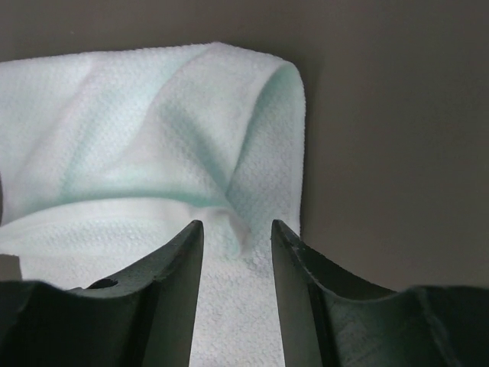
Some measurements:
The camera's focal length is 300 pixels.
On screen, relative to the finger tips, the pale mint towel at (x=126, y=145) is higher.
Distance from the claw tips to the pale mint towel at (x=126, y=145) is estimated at 4.4 inches.
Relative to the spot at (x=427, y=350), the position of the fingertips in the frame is higher.
